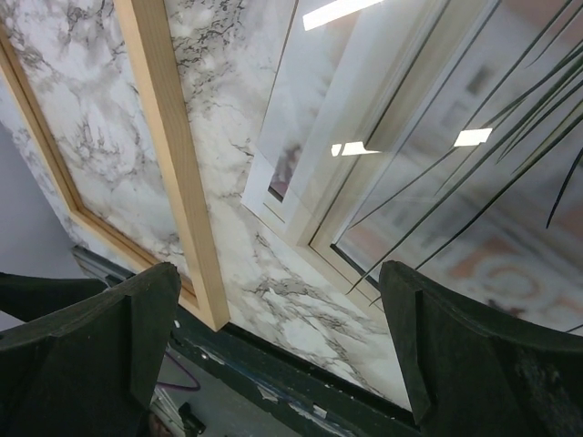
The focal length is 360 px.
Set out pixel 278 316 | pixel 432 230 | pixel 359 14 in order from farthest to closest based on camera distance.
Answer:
pixel 278 316
pixel 432 230
pixel 359 14

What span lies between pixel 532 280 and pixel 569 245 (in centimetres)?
2.2

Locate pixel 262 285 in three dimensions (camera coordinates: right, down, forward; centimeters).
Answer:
(-2.6, 5.4, 29.8)

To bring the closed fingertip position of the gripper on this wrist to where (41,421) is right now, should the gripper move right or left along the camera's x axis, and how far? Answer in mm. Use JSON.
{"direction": "left", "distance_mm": 43}

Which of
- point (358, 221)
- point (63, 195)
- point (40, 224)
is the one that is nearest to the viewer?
point (358, 221)

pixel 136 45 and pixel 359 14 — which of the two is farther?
pixel 136 45

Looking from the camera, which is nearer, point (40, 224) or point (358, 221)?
point (358, 221)

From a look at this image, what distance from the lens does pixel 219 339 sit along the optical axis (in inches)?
17.35

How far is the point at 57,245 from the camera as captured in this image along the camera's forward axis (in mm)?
761

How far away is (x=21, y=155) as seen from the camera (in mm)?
644

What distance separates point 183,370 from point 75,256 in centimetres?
38.2

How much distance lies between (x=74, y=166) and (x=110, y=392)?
0.466 metres

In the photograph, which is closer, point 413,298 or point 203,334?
point 413,298

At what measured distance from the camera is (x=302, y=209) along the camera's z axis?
209 mm

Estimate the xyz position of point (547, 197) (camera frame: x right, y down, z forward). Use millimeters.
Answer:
(89, -8, 124)

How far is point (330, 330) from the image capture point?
0.264m

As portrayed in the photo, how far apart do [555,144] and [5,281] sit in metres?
0.397

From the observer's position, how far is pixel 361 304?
217 millimetres

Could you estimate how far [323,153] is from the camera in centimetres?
17.9

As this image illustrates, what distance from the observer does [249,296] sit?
0.324 meters

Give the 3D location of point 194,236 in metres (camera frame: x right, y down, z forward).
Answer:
(-0.082, 0.013, 0.296)

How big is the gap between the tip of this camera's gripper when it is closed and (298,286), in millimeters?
118

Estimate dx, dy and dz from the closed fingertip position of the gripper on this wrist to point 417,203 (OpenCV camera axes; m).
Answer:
(0.061, -0.027, 0.009)

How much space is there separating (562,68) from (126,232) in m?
0.472

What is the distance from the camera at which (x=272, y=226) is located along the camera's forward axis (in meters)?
0.235

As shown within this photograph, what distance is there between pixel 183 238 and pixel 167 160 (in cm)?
7.6

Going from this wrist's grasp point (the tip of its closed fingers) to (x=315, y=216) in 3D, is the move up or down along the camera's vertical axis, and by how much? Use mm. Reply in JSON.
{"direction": "up", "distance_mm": 22}
